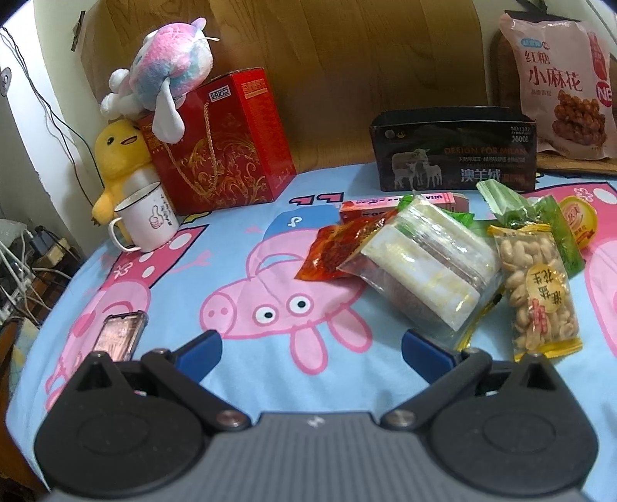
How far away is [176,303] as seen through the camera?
0.268 metres

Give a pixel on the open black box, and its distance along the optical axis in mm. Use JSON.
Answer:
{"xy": [455, 155], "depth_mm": 272}

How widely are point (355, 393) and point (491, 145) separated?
0.275m

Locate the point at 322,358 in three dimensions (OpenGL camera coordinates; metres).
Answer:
(0.005, -0.061, -0.182)

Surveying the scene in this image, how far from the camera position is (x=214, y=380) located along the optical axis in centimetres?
18.8

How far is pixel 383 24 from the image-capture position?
30.1 cm

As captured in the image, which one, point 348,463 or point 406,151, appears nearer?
point 348,463

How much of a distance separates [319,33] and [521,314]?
439 mm

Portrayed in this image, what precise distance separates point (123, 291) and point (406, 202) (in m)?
0.356

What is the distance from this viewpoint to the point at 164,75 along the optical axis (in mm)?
282

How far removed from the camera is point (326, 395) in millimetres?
162

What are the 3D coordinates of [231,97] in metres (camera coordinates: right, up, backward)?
(-0.106, 0.212, -0.309)

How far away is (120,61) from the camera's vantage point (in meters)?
0.355

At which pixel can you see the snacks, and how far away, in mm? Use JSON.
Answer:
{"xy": [428, 267], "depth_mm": 164}

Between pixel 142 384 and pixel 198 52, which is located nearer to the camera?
pixel 142 384

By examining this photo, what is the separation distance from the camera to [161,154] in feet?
1.285

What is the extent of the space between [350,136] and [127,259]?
0.420 meters

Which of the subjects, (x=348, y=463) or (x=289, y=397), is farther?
(x=289, y=397)

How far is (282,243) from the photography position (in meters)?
0.301
